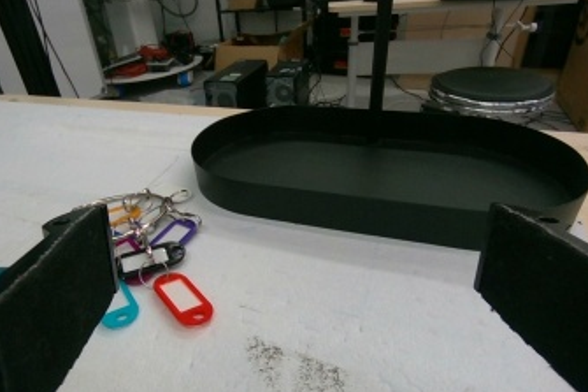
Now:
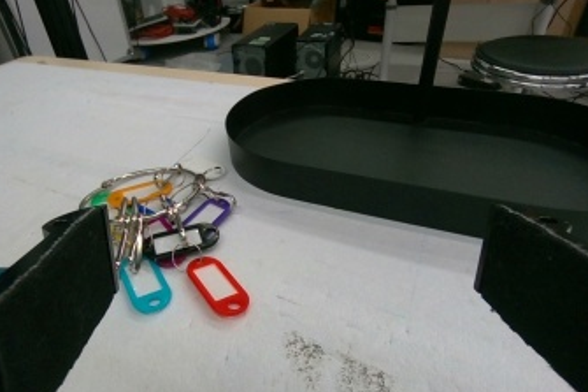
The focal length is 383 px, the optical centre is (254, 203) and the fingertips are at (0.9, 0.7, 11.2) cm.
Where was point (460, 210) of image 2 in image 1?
[408, 218]
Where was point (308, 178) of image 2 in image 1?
[268, 196]
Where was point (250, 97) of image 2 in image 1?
[215, 125]
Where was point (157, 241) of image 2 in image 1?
[124, 260]
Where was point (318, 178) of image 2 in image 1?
[278, 195]
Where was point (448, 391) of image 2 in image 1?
[397, 379]
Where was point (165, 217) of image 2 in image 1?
[133, 237]
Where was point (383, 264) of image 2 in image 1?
[339, 271]
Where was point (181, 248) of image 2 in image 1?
[148, 265]
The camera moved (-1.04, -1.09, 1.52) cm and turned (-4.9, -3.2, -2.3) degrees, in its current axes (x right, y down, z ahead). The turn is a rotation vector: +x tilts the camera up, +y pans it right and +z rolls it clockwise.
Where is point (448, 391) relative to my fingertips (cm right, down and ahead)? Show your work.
Match in image 1: (397, 379)
Lens distortion: small
Without the rotation = (397, 379) rotated by (4.9, 3.2, 2.3) degrees = (410, 350)
Shift in y = 350 − 391 = -41 px
Pixels from centre = 350 − 203 = 147 px
Depth = (focal length × move down − pixels from centre × move ahead) / shift = (383 × (-1.09) − 147 × 1.52) / (-41) = (-417.47 − 223.44) / (-41) = -640.91 / (-41) = 15.6 cm
Right of the camera = (x − centre x) × depth / focal length = (448 − 254) × 15.6 / 383 = 7.9 cm
Down from the camera = (y − centre y) × depth / focal length = (391 − 203) × 15.6 / 383 = 7.7 cm
Offset = (right, down, depth) − fingertips = (7.9, 7.7, 15.6) − (0.9, 0.7, 11.2) = (7.0, 7.0, 4.4) cm
Between the fingers? no
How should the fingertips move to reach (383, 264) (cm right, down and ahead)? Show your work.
Match in image 1: (339, 271)
Lens distortion: small
Without the rotation = (339, 271) rotated by (4.9, 3.2, 2.3) degrees = (358, 242)
Shift in x = 358 − 383 = -25 px
Pixels from centre = 358 − 254 = 104 px
Depth = (focal length × move right − pixels from centre × move ahead) / shift = (383 × (-1.04) − 104 × 1.52) / (-25) = (-398.32 − 158.08) / (-25) = -556.4 / (-25) = 22.3 cm
Right of the camera = (x − centre x) × depth / focal length = (383 − 254) × 22.3 / 383 = 7.5 cm
Down from the camera = (y − centre y) × depth / focal length = (264 − 203) × 22.3 / 383 = 3.6 cm
Offset = (right, down, depth) − fingertips = (7.5, 3.6, 22.3) − (0.9, 0.7, 11.2) = (6.6, 2.9, 11.1) cm
Between the fingers? no
